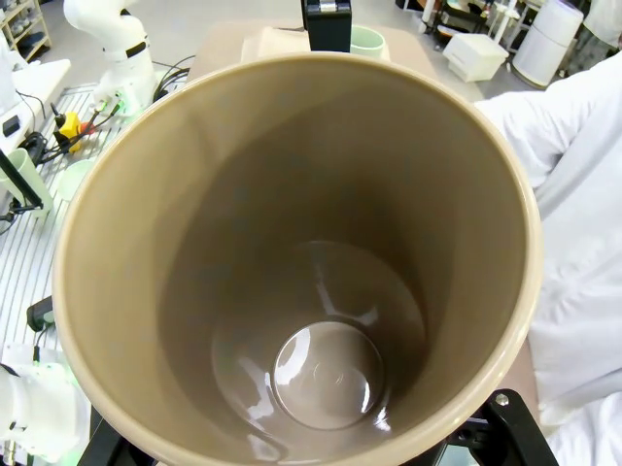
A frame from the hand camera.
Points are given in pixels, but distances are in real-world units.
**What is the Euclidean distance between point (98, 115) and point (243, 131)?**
0.88m

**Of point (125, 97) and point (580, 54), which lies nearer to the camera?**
Point (125, 97)

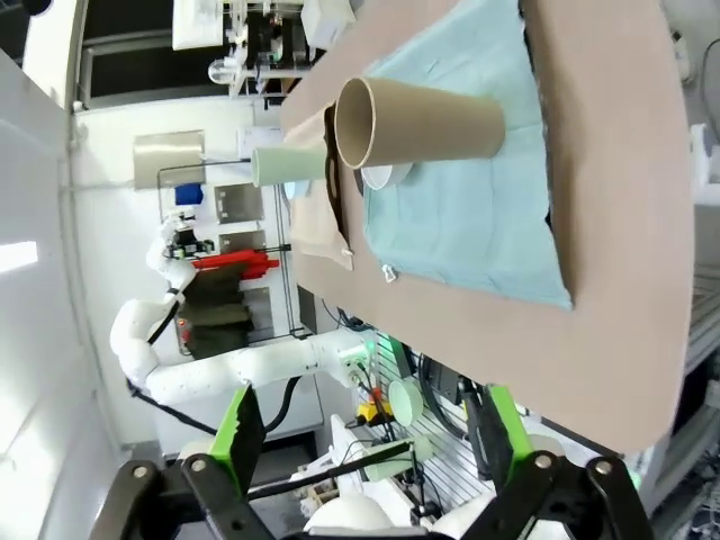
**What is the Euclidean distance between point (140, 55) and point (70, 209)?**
1.78m

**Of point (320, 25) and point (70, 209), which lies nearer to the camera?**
Point (320, 25)

